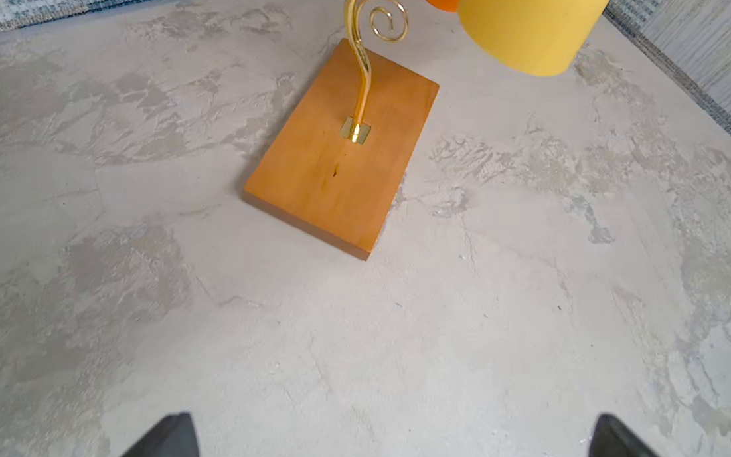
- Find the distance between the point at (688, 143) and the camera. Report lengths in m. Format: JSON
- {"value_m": 0.563}
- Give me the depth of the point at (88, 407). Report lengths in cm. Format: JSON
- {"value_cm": 31.5}
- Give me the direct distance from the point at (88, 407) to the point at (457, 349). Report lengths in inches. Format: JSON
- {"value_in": 10.5}
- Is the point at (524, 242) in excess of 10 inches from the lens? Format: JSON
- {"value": true}
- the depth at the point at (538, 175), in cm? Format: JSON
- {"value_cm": 48.4}
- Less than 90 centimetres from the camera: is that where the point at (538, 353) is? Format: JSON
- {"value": true}
